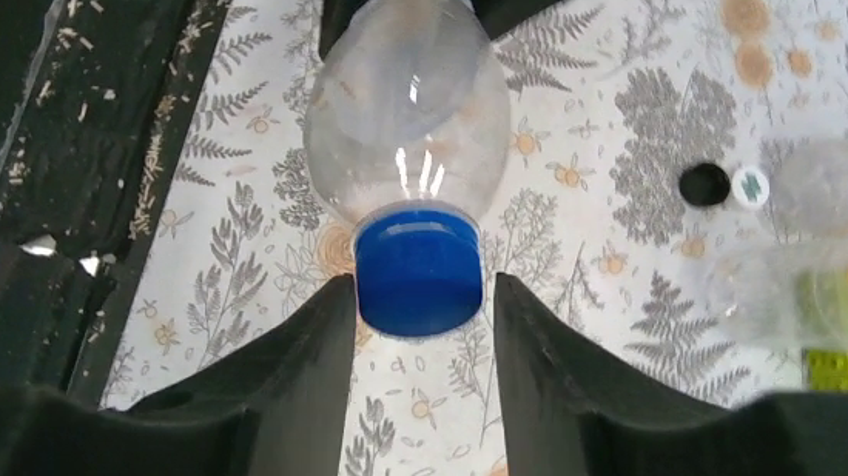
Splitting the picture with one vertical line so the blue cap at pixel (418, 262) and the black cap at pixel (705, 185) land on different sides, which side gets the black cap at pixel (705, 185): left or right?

right

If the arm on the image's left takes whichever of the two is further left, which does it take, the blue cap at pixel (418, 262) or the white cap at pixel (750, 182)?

the blue cap

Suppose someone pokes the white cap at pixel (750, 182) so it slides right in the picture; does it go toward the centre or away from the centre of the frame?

away from the centre

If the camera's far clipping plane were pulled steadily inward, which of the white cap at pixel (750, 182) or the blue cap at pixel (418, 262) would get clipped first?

the white cap

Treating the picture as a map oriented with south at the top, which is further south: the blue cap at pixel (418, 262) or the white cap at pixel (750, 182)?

the white cap

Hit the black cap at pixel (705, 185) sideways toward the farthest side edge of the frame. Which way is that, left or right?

left

